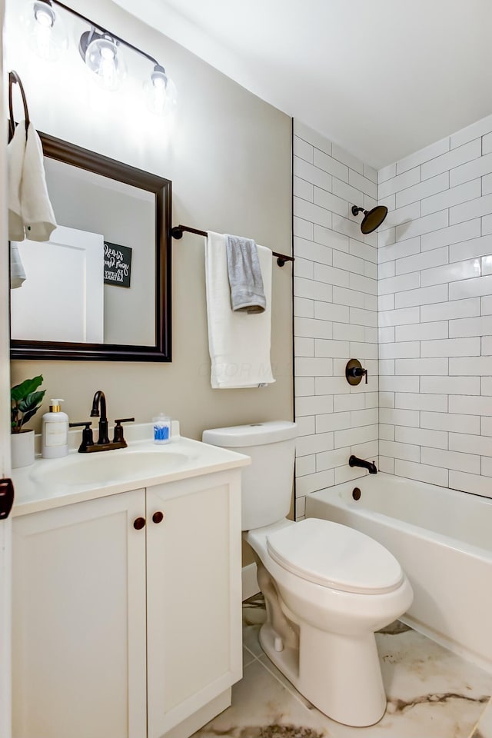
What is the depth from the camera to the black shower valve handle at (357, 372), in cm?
234.6
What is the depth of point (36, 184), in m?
1.10
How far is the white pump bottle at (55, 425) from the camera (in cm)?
118.3
